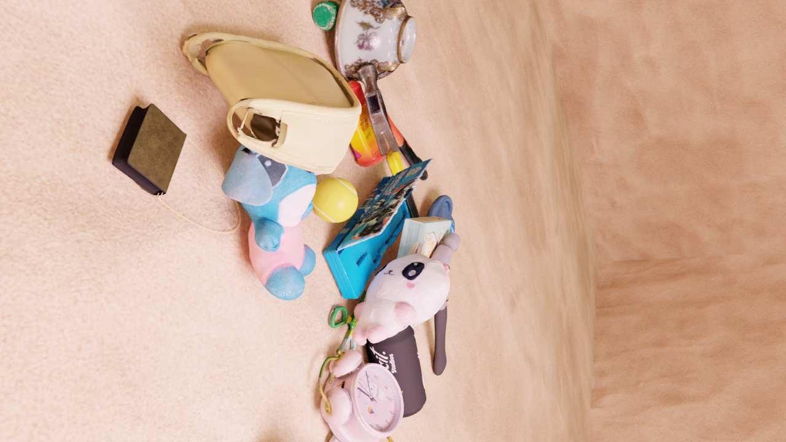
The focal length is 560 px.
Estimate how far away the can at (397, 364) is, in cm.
90.7
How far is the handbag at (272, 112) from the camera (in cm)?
62.6
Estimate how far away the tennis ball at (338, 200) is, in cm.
80.8
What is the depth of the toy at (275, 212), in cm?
68.4
